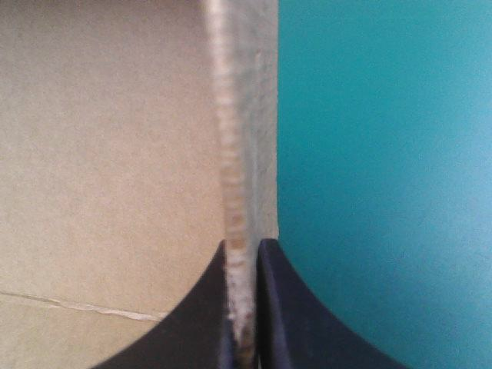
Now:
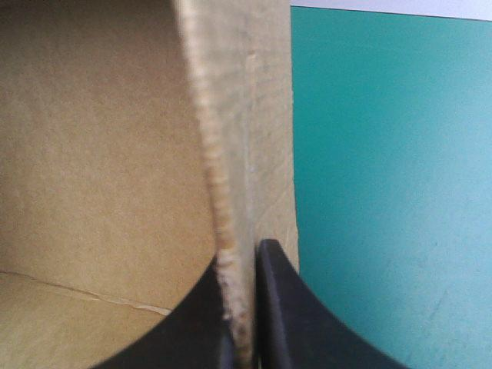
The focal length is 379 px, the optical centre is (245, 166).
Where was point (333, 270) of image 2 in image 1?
[341, 196]
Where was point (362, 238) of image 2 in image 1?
[363, 169]
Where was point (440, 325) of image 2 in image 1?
[424, 224]
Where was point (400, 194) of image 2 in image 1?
[393, 130]
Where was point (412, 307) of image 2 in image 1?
[402, 213]
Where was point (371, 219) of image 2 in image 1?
[370, 153]
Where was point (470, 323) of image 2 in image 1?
[446, 219]
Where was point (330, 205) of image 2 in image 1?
[338, 147]
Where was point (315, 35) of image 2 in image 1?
[322, 11]
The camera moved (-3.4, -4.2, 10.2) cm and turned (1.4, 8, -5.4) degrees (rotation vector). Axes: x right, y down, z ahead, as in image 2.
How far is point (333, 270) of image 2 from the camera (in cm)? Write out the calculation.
Match in image 1: (341, 196)
Lens distortion: small
With the camera's turn undone = (341, 196) rotated by (-1.4, -8, 5.4) degrees = (283, 211)
Parallax in y = 211 − 270 = -59 px
Pixels from centre = 211 − 166 = 45 px
Depth = (focal length × move down − pixels from centre × move ahead) ÷ parallax = (379 × (-4.2) − 45 × 10.2) ÷ (-59) = (-1591.8 − 459) ÷ (-59) = -2050.8 ÷ (-59) = 34.8 cm
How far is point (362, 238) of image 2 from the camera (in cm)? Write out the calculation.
Match in image 1: (363, 169)
Lens distortion: small
With the camera's turn undone = (363, 169) rotated by (-1.4, -8, 5.4) degrees = (306, 186)
Parallax in x = 306 − 362 = -56 px
Pixels from centre = 306 − 245 = 61 px
Depth = (focal length × move right − pixels from centre × move ahead) ÷ parallax = (379 × (-3.4) − 61 × 10.2) ÷ (-56) = (-1288.6 − 622.2) ÷ (-56) = -1910.8 ÷ (-56) = 34.1 cm
